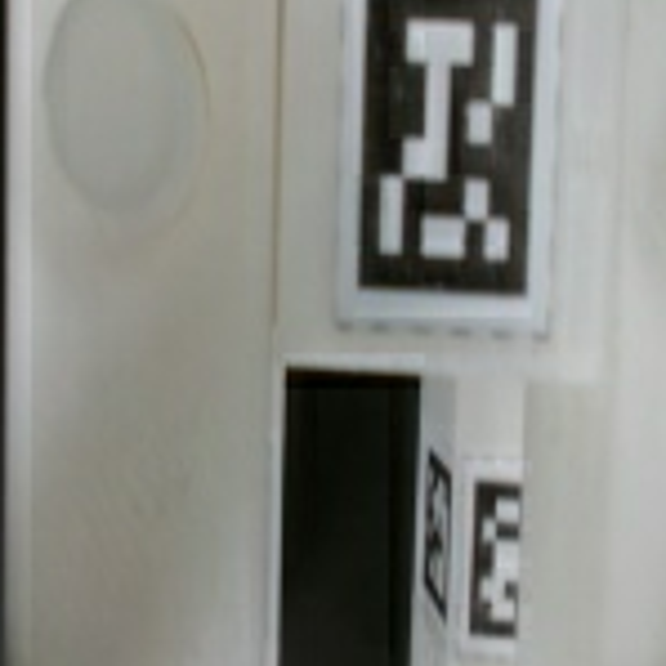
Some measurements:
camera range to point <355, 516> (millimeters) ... 192
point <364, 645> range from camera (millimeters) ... 195
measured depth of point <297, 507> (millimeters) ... 191
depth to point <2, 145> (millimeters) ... 176
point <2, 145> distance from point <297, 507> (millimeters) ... 93
